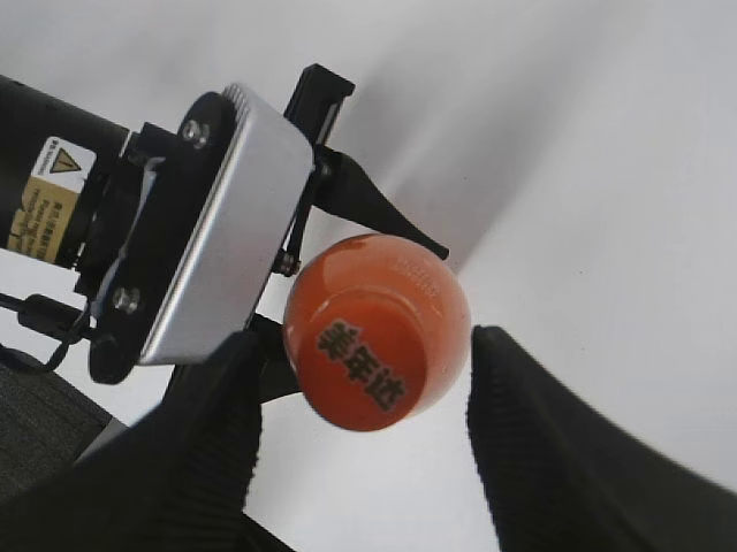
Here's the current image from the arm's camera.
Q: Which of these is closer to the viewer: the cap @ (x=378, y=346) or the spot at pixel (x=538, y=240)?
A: cap @ (x=378, y=346)
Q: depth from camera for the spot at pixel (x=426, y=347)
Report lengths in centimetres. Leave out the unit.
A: 12.7
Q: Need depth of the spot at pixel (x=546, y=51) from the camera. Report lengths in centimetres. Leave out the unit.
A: 35.0
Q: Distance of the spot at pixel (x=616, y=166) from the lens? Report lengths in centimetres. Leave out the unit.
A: 34.7
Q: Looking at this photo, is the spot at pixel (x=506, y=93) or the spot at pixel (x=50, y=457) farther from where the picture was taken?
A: spot at pixel (x=50, y=457)
